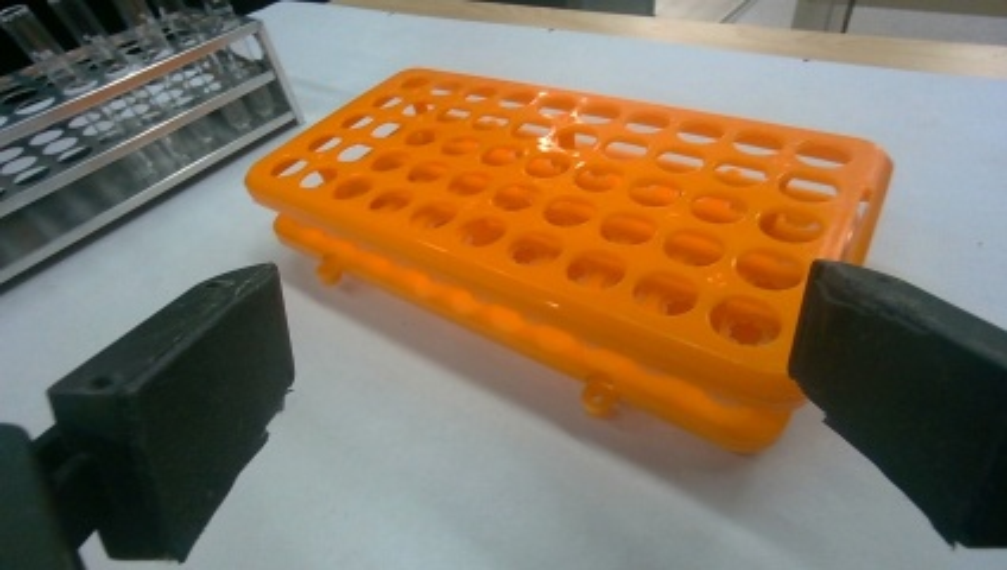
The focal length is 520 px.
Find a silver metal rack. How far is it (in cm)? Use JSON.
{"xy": [103, 146], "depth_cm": 29.7}
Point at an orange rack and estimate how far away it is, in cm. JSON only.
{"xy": [606, 226], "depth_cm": 17.6}
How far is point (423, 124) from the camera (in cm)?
24.6
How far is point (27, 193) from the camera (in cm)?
27.2
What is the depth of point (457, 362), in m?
0.205
